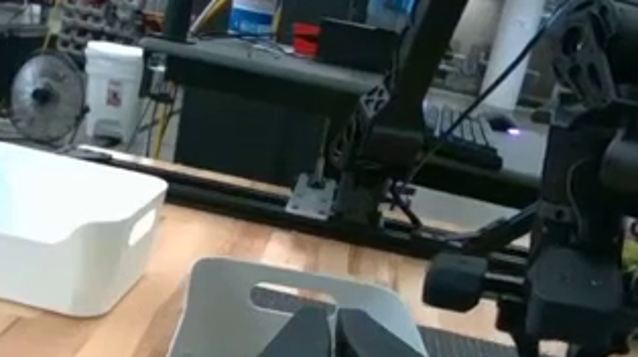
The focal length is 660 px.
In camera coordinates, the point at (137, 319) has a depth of 59.0 cm.
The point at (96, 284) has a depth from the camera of 58.4 cm.
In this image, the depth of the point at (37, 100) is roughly 348.6 cm.
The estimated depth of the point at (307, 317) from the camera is 9.8 cm.
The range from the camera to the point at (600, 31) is 39.6 cm.
